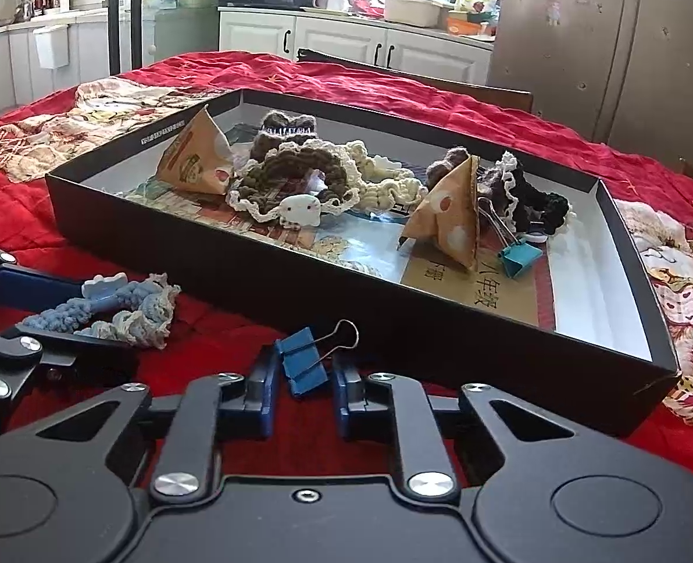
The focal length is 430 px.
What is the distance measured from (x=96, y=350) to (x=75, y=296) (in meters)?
0.042

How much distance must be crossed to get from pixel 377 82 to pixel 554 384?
0.525 meters

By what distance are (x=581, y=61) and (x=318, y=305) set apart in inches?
53.99

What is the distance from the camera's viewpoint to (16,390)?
0.093 m

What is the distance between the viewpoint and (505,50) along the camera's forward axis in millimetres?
1174

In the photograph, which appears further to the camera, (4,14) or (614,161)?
(4,14)

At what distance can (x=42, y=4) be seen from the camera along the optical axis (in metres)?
2.386

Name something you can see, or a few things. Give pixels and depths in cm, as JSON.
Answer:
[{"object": "teal binder clip", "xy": [520, 256], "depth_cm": 22.8}, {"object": "blue binder clip", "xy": [302, 361], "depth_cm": 15.7}]

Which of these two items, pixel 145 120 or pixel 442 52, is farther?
pixel 442 52

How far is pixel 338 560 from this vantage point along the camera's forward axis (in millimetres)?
44

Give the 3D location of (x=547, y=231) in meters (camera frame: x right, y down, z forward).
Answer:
(0.132, -0.031, 0.261)

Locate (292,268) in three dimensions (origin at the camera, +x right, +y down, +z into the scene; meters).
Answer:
(-0.020, -0.005, 0.164)

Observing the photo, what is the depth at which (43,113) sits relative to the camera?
382 mm

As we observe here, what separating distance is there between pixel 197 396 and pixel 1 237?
0.736ft

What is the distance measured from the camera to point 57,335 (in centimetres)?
12.4

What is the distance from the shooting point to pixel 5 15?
7.818 ft

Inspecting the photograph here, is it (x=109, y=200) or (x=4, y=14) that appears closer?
(x=109, y=200)

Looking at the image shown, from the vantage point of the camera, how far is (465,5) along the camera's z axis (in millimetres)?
1593
